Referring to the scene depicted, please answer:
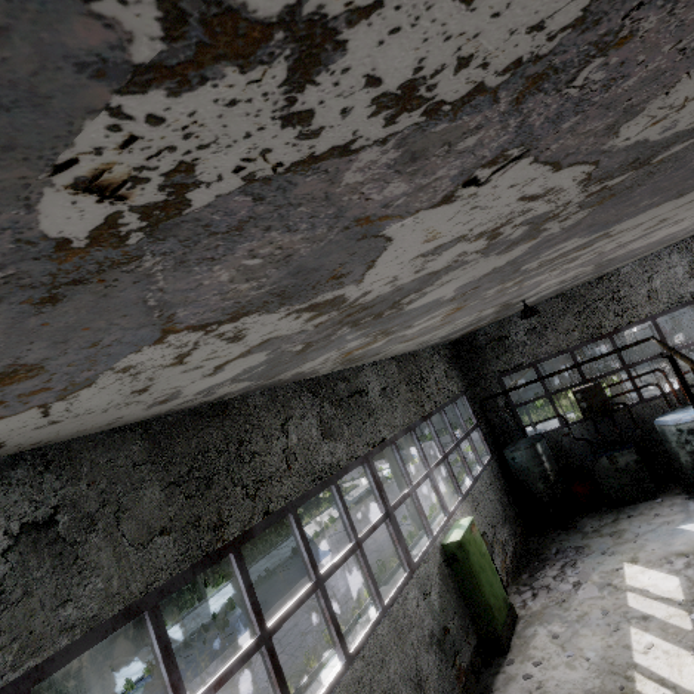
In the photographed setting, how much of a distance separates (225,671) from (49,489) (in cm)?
288

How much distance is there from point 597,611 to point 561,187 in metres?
10.7

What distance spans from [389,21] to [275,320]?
2652mm

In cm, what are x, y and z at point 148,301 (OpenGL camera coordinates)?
(-93, 22, -226)

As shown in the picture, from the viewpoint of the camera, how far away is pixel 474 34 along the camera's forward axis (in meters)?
1.28

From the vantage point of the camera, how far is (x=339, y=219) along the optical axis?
2.19 meters

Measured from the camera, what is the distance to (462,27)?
123cm

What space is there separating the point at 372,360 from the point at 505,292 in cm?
388

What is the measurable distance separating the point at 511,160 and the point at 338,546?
24.7m

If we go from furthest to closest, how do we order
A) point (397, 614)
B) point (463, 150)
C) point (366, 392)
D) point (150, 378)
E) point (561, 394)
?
point (561, 394) → point (366, 392) → point (397, 614) → point (150, 378) → point (463, 150)

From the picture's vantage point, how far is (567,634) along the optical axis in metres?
10.1

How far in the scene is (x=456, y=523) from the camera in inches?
466

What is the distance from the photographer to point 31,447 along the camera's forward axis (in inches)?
186

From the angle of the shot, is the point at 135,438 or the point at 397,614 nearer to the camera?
the point at 135,438

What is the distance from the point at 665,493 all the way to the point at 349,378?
11176mm

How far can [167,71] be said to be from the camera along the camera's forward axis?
40.1 inches

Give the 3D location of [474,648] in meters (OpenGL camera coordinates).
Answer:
(2.72, -6.36, -10.28)

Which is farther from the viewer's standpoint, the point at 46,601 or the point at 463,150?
the point at 46,601

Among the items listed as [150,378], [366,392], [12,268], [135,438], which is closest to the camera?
[12,268]

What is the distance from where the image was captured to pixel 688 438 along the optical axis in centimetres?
1313

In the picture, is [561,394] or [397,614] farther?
[561,394]

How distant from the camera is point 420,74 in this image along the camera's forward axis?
4.47ft

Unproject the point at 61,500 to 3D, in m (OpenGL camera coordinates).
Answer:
(-2.82, -1.51, -4.85)
